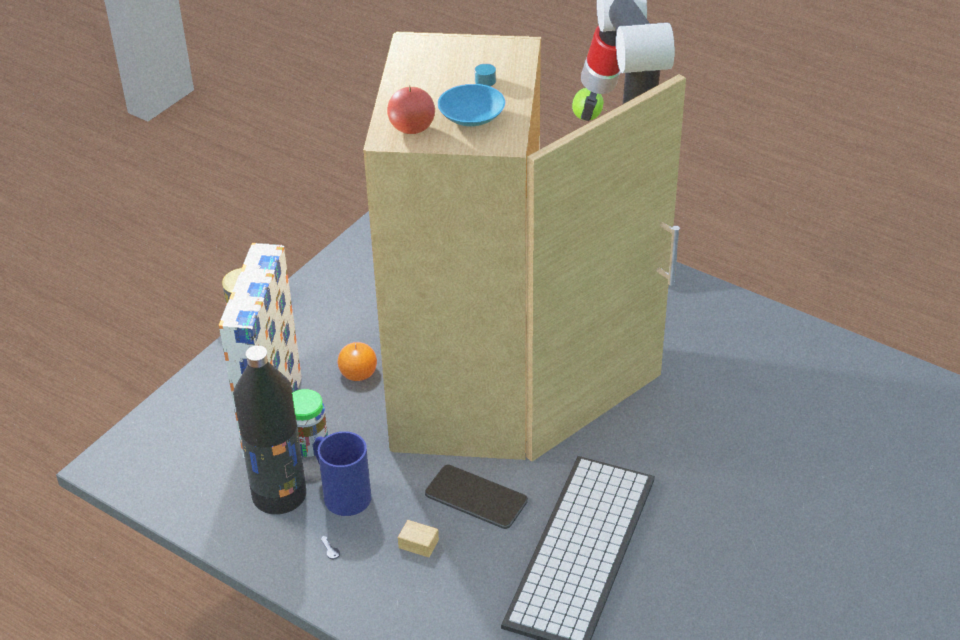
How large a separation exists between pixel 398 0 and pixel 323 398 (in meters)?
2.75

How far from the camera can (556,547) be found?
2.32m

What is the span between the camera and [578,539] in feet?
7.64

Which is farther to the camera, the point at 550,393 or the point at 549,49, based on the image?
the point at 549,49

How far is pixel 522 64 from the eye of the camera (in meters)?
2.24

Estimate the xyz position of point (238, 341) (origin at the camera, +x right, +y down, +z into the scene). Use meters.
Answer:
(-0.369, 0.033, 2.310)

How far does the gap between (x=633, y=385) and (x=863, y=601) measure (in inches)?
21.23

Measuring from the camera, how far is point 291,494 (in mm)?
2381

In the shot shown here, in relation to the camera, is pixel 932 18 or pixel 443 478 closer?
pixel 443 478

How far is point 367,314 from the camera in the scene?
2.75 meters

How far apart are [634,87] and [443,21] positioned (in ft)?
8.56

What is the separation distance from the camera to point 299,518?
2392 millimetres

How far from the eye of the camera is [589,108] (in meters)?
2.94

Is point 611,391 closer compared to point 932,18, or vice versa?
point 611,391

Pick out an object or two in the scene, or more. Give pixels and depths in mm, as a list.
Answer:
- bowl (471, 104): 2160 mm
- keyboard (579, 553): 2307 mm

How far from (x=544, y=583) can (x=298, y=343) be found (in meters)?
0.70

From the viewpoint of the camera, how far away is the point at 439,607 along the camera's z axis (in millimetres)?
2258

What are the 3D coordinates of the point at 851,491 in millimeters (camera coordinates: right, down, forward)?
(592, 273, 2412)
